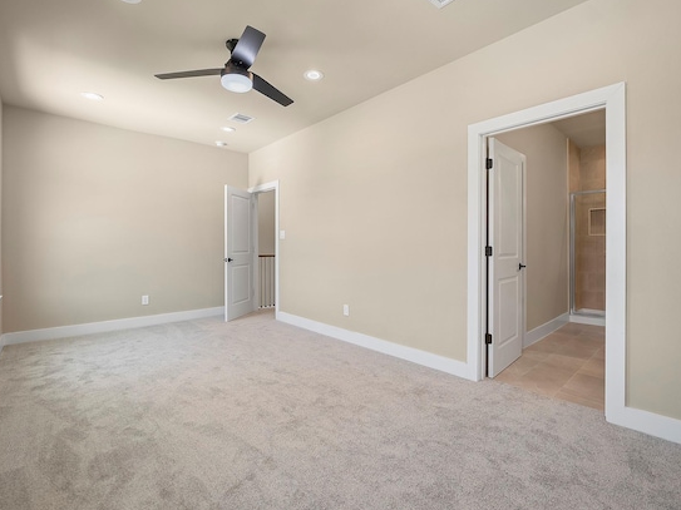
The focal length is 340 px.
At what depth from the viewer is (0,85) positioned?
3370 millimetres

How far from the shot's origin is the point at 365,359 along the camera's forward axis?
3.42m

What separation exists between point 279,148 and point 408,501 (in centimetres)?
478

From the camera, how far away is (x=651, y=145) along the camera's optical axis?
205cm

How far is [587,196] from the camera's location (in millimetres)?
5366

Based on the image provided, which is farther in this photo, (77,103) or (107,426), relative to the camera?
(77,103)

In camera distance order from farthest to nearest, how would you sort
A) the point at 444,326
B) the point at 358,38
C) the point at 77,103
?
the point at 77,103 > the point at 444,326 > the point at 358,38

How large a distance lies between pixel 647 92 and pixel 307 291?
3.80 metres

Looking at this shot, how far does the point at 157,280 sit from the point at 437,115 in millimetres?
4436

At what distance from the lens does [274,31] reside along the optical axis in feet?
8.26

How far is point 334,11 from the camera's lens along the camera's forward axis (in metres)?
2.31

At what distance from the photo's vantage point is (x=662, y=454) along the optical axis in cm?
186

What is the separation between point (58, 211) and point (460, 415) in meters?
5.09

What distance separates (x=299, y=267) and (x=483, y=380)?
9.16 feet

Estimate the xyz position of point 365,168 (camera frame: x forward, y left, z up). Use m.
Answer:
(3.82, -0.29, 0.99)

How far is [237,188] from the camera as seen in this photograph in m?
5.50

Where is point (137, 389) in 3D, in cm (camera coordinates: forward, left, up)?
(269, 163, -107)

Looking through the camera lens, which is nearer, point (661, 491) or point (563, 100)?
point (661, 491)

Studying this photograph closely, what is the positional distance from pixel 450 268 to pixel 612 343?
1.22m

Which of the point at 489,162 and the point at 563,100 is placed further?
the point at 489,162

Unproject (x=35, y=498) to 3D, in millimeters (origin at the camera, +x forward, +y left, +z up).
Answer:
(1518, 1380, -1100)

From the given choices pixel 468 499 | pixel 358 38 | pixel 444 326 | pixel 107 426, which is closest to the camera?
pixel 468 499

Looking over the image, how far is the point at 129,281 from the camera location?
15.7 feet
